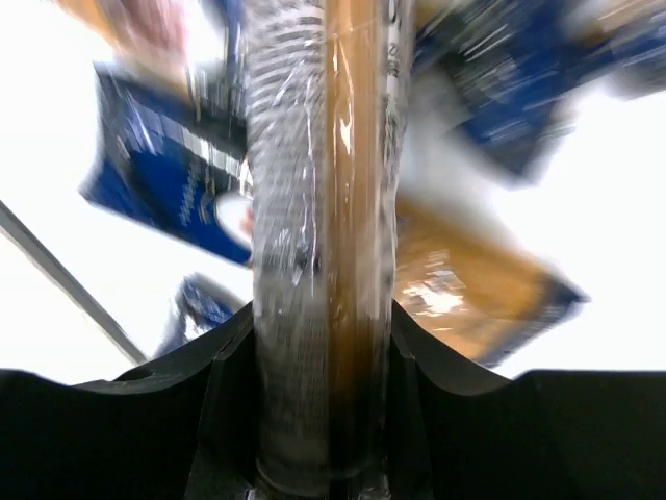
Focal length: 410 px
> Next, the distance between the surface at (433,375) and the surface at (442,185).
18 cm
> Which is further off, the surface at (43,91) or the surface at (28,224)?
The surface at (28,224)
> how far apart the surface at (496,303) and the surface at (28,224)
31 cm
